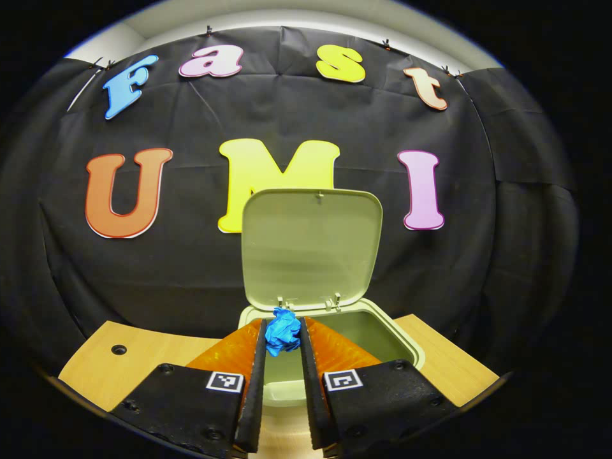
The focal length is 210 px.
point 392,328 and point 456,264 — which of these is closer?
point 392,328

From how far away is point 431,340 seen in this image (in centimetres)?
43.3

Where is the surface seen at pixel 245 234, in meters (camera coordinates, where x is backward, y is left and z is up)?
(-0.217, 0.067, -0.006)

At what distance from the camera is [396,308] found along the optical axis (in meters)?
0.613

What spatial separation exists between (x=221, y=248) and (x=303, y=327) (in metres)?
0.410

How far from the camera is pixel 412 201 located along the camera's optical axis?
596 millimetres

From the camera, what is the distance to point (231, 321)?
49.1 centimetres

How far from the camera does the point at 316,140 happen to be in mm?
535

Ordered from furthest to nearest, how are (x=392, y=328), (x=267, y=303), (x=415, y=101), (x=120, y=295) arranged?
(x=415, y=101), (x=120, y=295), (x=267, y=303), (x=392, y=328)

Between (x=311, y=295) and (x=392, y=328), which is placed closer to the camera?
(x=392, y=328)

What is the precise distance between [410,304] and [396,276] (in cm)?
15.2

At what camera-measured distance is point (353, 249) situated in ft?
0.785

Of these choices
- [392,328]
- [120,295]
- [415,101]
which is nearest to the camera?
[392,328]

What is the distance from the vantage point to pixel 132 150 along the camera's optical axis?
366 millimetres

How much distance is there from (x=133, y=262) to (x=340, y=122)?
76.1 centimetres

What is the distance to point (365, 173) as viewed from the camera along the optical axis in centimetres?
57.6

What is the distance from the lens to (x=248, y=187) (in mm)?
489

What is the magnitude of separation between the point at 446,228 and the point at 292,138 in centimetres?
61.5

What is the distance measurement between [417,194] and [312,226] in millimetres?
540

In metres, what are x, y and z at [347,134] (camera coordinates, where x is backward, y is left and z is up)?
(-0.558, -0.134, 0.329)

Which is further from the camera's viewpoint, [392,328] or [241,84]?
[241,84]

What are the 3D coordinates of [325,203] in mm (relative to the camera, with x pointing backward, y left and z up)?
(-214, -21, 32)

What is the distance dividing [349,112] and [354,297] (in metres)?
0.621
